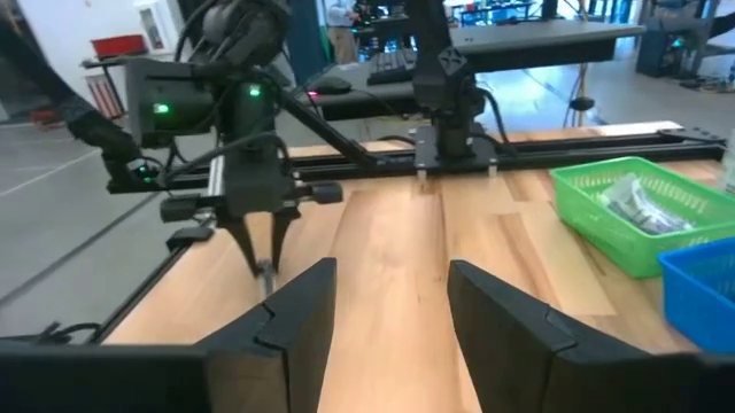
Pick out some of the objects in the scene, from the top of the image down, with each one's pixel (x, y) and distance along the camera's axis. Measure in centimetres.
black desk: [554, 43], 84.9 cm
black computer mouse: [325, 85], 93.5 cm
clear plastic bag: [727, 179], 36.7 cm
clear plastic bag: [627, 199], 36.9 cm
green plastic basket: [664, 242], 31.0 cm
blue plastic basket: [698, 281], 25.4 cm

